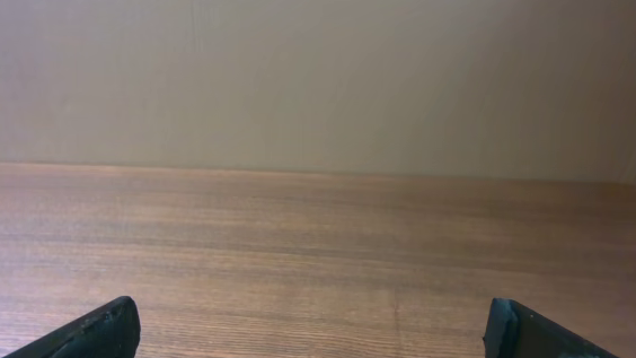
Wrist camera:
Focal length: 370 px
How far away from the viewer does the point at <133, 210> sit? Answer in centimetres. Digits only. 51.3
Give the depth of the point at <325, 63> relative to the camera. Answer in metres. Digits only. 0.564
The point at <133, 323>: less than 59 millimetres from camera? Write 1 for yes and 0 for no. 0
